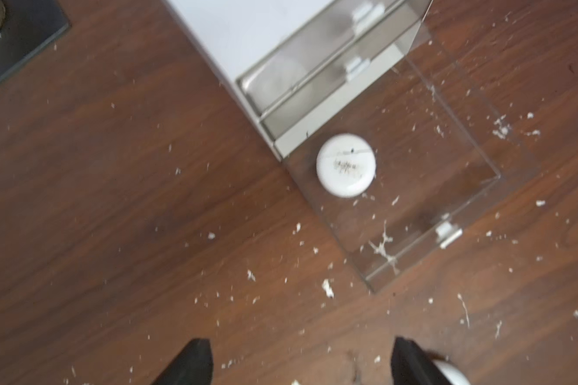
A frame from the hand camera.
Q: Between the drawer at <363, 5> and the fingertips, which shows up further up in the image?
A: the drawer at <363, 5>
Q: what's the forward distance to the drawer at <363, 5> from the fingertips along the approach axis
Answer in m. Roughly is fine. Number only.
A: 0.11
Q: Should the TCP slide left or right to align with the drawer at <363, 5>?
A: right
